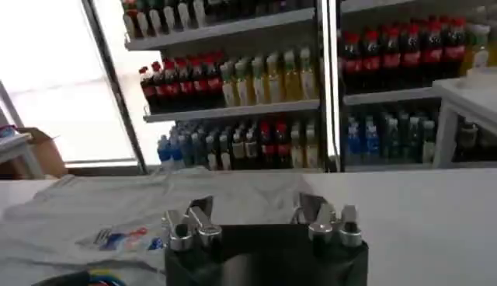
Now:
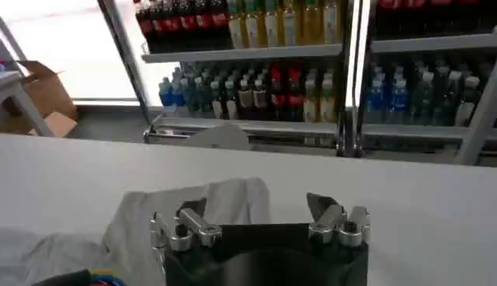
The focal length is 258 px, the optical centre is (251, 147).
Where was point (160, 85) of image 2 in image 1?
[159, 142]
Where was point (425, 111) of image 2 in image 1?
[396, 151]
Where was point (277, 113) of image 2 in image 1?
[267, 162]
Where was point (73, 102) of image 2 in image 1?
[66, 165]
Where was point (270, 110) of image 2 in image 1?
[261, 160]
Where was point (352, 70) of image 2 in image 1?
[330, 120]
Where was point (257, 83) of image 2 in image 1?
[248, 136]
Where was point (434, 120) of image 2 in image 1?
[405, 158]
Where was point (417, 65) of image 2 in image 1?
[383, 114]
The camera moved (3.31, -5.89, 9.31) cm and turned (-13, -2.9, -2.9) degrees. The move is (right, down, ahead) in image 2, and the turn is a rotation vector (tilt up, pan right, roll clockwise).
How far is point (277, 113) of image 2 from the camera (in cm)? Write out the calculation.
Match in image 1: (267, 162)
Lens distortion: small
With the camera's turn undone = (267, 162) rotated by (13, 2.9, 2.9) degrees = (281, 104)
Parallax in y = 104 - 113 = -9 px, too small to triangulate
Depth ≈ 114.3 cm
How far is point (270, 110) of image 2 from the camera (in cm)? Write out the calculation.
Match in image 1: (261, 160)
Lens distortion: small
With the camera's turn undone = (261, 160) rotated by (13, 2.9, 2.9) degrees = (275, 102)
Parallax in y = 102 - 110 = -8 px, too small to triangulate
Depth ≈ 116.2 cm
